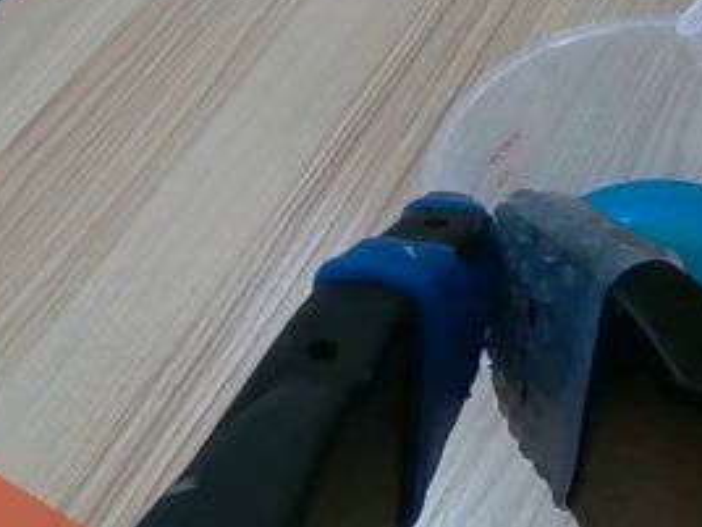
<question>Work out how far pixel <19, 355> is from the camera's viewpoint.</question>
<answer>0.346 m</answer>
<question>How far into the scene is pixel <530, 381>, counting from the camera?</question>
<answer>0.121 m</answer>
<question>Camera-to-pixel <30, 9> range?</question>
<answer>0.469 m</answer>
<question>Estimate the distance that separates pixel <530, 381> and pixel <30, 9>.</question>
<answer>0.407 m</answer>
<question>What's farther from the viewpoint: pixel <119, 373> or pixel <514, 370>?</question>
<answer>Pixel <119, 373></answer>
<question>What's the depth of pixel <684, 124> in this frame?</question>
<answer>0.254 m</answer>
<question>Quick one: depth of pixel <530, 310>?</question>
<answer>0.117 m</answer>
